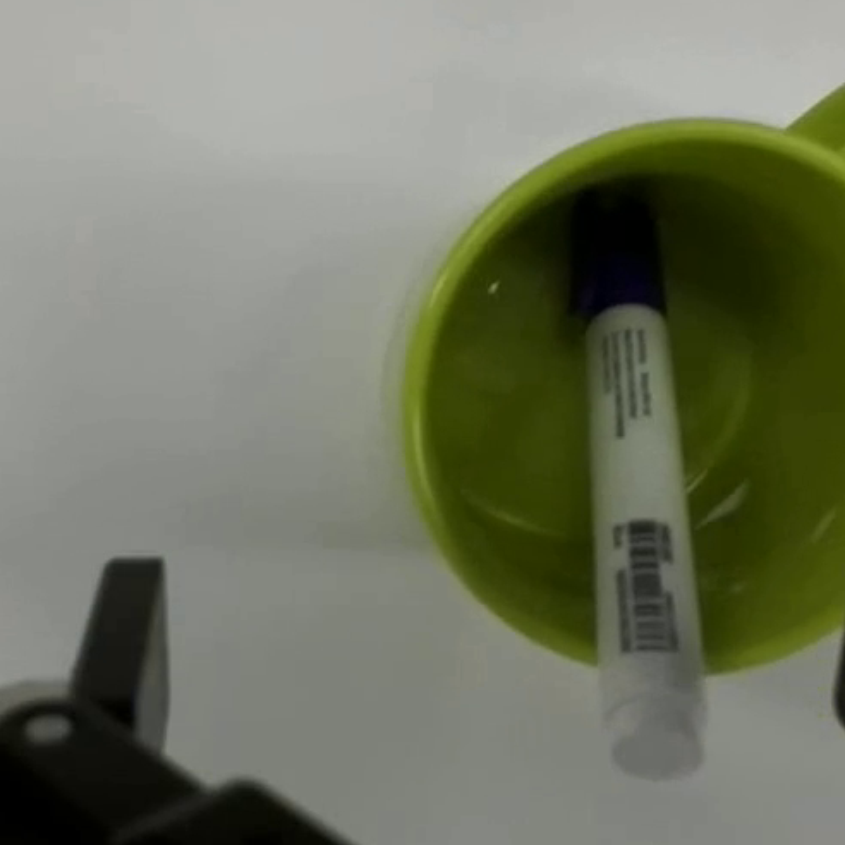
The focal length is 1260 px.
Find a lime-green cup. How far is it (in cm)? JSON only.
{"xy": [821, 330], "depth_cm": 23.0}
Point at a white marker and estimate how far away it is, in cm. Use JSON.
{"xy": [638, 502], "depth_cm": 19.9}
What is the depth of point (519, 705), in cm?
29.6
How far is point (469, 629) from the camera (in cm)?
29.4
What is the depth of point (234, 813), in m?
0.10
